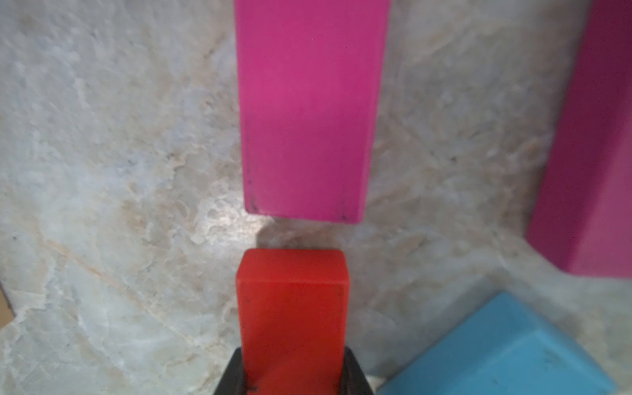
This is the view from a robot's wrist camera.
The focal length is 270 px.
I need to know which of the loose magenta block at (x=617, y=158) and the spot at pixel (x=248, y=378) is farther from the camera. the spot at pixel (x=248, y=378)
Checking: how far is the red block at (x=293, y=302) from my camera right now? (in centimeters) 7.0 centimeters
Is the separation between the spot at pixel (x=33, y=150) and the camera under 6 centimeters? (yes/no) no
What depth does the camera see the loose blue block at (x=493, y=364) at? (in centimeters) 7.1 centimeters
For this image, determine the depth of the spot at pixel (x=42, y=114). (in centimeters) 7.9 centimeters
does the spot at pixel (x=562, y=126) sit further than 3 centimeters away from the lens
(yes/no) yes
